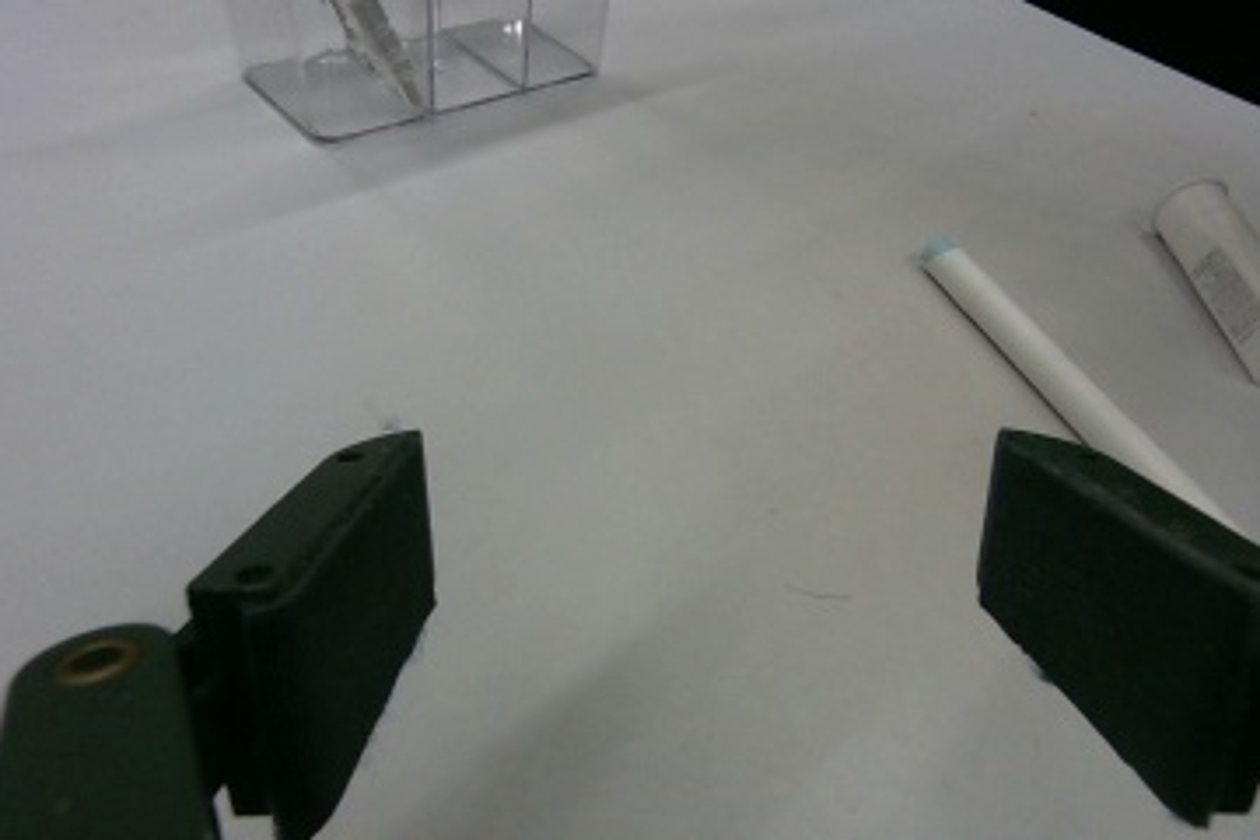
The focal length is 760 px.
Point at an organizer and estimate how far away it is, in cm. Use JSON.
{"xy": [362, 64], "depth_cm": 24.0}
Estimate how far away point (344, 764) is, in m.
0.073
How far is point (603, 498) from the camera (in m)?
0.176
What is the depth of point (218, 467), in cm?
16.4
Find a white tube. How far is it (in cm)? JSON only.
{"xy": [1083, 418], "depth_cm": 21.3}
